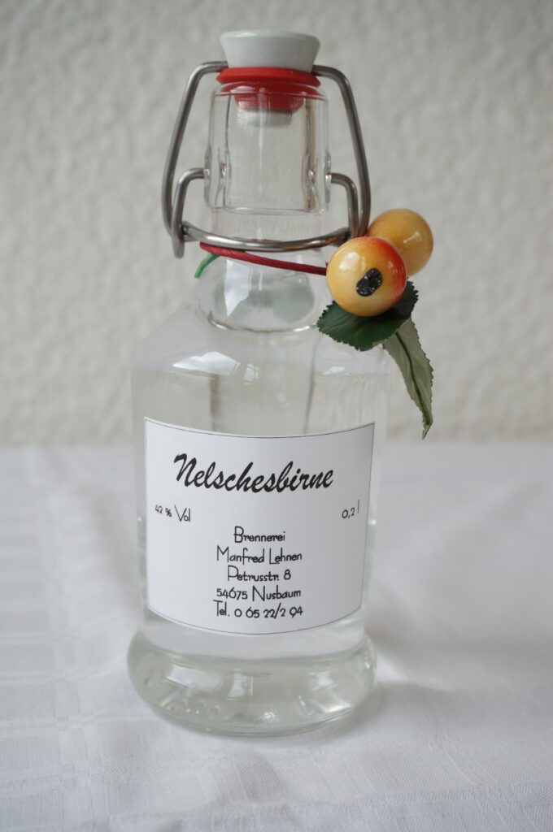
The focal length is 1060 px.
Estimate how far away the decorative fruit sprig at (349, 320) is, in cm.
26.1
